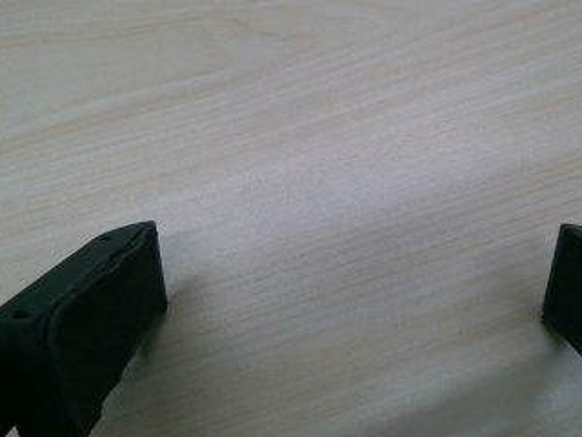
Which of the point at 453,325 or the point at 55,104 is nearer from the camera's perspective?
the point at 453,325

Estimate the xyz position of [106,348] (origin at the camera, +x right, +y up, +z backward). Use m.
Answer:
(-0.032, -0.022, -0.070)

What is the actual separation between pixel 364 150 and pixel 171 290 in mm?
68

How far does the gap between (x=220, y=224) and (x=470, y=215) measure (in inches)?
2.78

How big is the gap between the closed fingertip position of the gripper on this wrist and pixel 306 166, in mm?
27

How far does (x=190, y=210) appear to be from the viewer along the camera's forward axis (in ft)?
0.377

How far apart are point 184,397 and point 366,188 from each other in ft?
0.237

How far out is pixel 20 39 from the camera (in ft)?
0.492

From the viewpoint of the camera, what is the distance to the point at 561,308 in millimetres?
80

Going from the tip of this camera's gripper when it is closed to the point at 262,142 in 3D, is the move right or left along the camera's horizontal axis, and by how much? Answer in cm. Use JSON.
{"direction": "left", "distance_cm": 2.6}

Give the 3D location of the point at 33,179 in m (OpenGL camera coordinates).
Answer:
(-0.076, 0.012, -0.122)

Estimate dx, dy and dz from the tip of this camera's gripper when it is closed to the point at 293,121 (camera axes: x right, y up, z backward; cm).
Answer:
(-1.7, 3.9, -1.4)

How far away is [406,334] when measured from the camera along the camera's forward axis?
0.097 m

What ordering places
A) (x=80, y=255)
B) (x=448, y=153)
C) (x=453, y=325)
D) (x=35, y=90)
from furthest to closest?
(x=35, y=90) > (x=448, y=153) > (x=453, y=325) > (x=80, y=255)

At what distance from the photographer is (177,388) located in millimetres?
95

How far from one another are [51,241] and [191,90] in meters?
0.063

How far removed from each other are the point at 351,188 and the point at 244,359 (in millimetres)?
55

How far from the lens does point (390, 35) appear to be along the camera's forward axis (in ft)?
0.461

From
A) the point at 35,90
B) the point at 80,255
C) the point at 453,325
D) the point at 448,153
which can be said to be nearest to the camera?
the point at 80,255

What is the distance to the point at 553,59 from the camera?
0.431 ft

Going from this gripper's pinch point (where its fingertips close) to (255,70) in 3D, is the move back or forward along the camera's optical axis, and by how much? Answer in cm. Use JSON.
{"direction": "forward", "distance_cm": 2.4}

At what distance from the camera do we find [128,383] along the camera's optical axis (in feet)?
0.318

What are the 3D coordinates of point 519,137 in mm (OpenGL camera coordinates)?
(71, 25, -118)

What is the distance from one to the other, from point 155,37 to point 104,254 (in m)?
0.103

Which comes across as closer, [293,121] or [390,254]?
[390,254]

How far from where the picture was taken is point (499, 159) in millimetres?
116

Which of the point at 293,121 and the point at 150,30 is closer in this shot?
the point at 293,121
